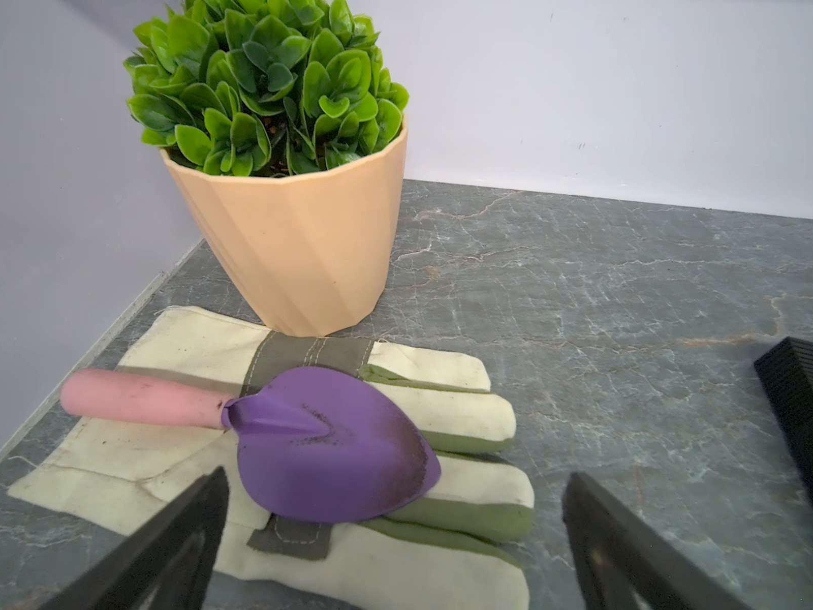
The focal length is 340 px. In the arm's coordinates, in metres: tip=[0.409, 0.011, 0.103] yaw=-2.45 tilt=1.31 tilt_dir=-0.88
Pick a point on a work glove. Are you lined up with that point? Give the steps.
Work glove: pixel (369, 544)
Spot straight below the gripper: (384, 576)
Offset right in the picture ~ -0.007 m
Offset up in the picture ~ 0.012 m
Picture right, in the arm's axes = (cos(yaw), sin(yaw)) = (cos(-2.45), sin(-2.45)) = (-0.770, -0.638)
Picture up, in the arm's axes = (-sin(yaw), cos(yaw)) = (0.638, -0.770)
Move = offset right * picture right + offset up * picture up = -0.007 * (-0.770, -0.638) + 0.012 * (0.638, -0.770) = (0.013, -0.005) m
Goal = tip + move = (0.409, 0.011) + (0.013, -0.005) = (0.422, 0.006) m
Distance to move = sqrt(0.013**2 + (-0.005)**2) = 0.014 m
Lined up (within 0.02 m)? 0.014 < 0.02, so yes
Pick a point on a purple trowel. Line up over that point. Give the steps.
Purple trowel: pixel (332, 449)
Spot straight below the gripper: (384, 576)
Offset right in the picture ~ -0.025 m
Offset up in the picture ~ 0.044 m
Picture right, in the arm's axes = (cos(yaw), sin(yaw)) = (cos(-2.45), sin(-2.45)) = (-0.770, -0.638)
Picture up, in the arm's axes = (-sin(yaw), cos(yaw)) = (0.638, -0.770)
Move = offset right * picture right + offset up * picture up = -0.025 * (-0.770, -0.638) + 0.044 * (0.638, -0.770) = (0.047, -0.018) m
Goal = tip + move = (0.409, 0.011) + (0.047, -0.018) = (0.456, -0.007) m
Distance to move = sqrt(0.047**2 + (-0.018)**2) = 0.050 m
Lined up to begin with (within 0.02 m)? 0.050 >= 0.02, so no
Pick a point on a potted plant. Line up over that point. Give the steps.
Potted plant: pixel (283, 184)
Spot straight below the gripper: (384, 576)
Offset right in the picture ~ -0.044 m
Offset up in the picture ~ 0.109 m
Picture right, in the arm's axes = (cos(yaw), sin(yaw)) = (cos(-2.45), sin(-2.45)) = (-0.770, -0.638)
Picture up, in the arm's axes = (-sin(yaw), cos(yaw)) = (0.638, -0.770)
Move = offset right * picture right + offset up * picture up = -0.044 * (-0.770, -0.638) + 0.109 * (0.638, -0.770) = (0.103, -0.056) m
Goal = tip + move = (0.409, 0.011) + (0.103, -0.056) = (0.512, -0.045) m
Distance to move = sqrt(0.103**2 + (-0.056)**2) = 0.117 m
Lined up to begin with (within 0.02 m)? 0.117 >= 0.02, so no
